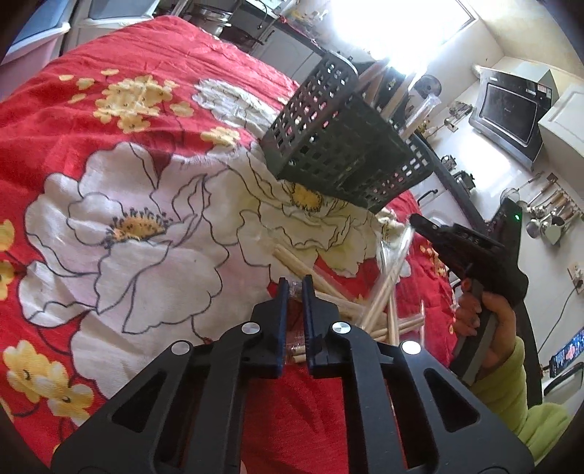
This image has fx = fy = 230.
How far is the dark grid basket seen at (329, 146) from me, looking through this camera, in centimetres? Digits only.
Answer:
17.8
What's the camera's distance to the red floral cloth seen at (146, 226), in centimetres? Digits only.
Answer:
9.7
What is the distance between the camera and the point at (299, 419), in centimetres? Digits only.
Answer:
8.9
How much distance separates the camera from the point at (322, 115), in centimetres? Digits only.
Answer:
15.2
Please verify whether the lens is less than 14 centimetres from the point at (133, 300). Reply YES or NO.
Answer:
YES
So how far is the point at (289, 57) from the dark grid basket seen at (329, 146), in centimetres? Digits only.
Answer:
180.7
